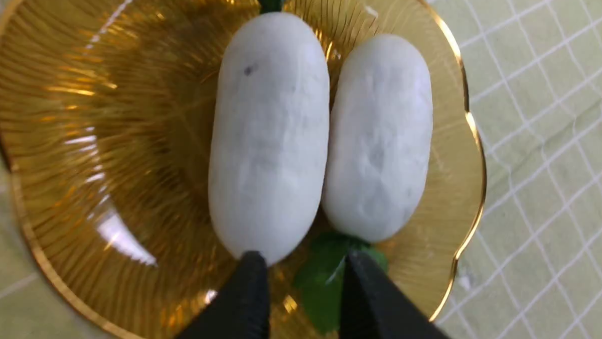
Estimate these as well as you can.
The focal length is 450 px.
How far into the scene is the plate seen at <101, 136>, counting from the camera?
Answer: ~20.7 centimetres
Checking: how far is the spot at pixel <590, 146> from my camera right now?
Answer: ~40.1 centimetres
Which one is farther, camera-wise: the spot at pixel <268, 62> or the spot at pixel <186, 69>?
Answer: the spot at pixel <186, 69>
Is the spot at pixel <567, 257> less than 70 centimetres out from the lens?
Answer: yep
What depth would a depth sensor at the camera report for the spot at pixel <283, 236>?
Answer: ~19.8 centimetres
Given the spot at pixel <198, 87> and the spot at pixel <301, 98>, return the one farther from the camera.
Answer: the spot at pixel <198, 87>
